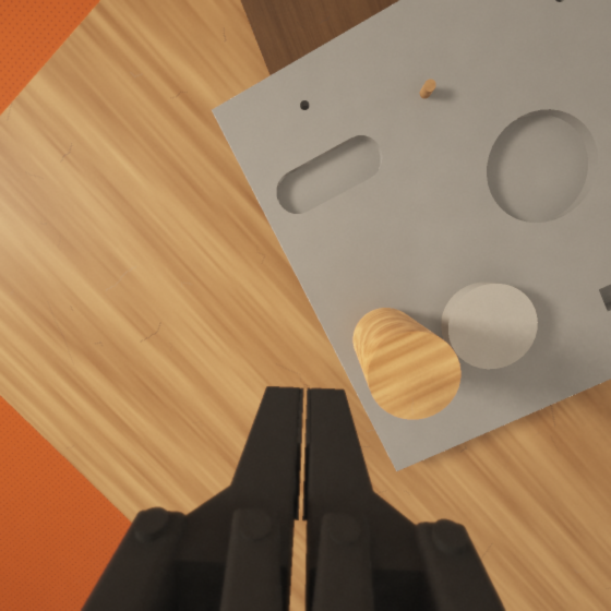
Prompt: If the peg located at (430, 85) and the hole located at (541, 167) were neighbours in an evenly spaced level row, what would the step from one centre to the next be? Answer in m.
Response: approx. 0.066 meters

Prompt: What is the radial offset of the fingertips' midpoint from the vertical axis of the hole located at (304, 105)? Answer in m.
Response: approx. 0.116 meters

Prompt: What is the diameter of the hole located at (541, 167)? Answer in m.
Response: approx. 0.052 meters

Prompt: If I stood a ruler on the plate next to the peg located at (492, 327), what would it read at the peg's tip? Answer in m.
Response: approx. 0.010 meters

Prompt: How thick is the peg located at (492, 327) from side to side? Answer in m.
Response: approx. 0.042 meters

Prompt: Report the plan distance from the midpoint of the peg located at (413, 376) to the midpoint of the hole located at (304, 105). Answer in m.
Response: approx. 0.121 meters

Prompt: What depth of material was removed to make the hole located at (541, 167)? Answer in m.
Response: approx. 0.006 meters

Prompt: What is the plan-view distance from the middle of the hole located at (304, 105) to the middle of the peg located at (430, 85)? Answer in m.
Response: approx. 0.057 meters

